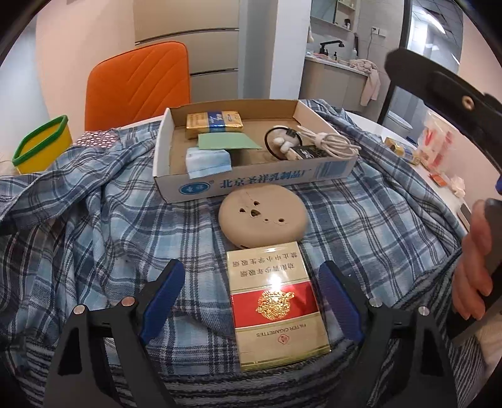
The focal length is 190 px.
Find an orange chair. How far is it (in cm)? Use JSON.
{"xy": [138, 84], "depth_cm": 35.0}
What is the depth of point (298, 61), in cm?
96.4
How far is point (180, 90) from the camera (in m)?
0.36
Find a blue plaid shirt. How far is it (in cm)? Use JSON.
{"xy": [93, 219], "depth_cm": 14.7}
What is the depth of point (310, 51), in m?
1.24
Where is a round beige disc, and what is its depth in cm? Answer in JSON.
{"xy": [263, 213], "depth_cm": 17.1}
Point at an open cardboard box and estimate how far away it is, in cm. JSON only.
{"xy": [256, 170], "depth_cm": 18.8}
